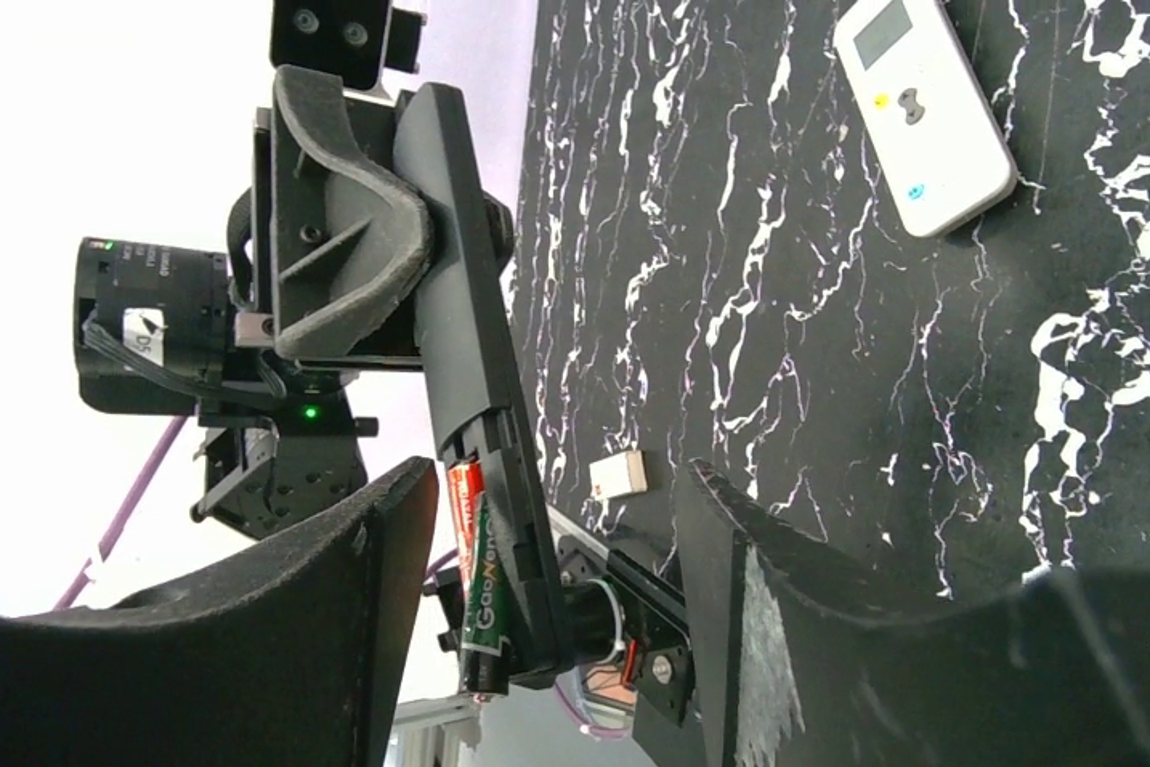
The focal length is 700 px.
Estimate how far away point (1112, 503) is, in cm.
26.4
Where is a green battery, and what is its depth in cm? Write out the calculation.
Position in the image: (485, 681)
Opposite edges: (485, 495), (485, 695)
Size in pixels = 695 - 495 = 200 px
True size ≈ 4.1 cm
Distance = focal length * true size / size in pixels = 700 * 4.1 / 200 = 14.3 cm
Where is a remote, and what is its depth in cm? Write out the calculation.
Position in the image: (948, 164)
Opposite edges: (868, 131), (977, 85)
Size in pixels = sqrt((977 - 868)^2 + (131 - 85)^2) = 118 px
True size ≈ 5.1 cm
Distance = focal length * true size / size in pixels = 700 * 5.1 / 118 = 30.3 cm
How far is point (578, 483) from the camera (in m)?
0.625
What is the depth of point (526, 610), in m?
0.141
